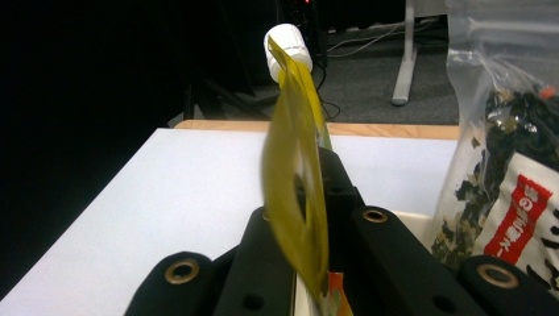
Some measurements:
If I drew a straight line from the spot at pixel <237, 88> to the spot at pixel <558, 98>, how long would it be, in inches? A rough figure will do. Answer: ~60 inches
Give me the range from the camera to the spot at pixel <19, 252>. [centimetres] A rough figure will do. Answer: The depth is 84 centimetres.
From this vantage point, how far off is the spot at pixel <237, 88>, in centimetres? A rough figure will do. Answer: It's about 156 centimetres away.
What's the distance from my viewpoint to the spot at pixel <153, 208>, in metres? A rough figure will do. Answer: About 0.39 metres.
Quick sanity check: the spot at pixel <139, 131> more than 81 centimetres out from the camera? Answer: Yes.
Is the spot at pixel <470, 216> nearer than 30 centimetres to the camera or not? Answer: Yes.
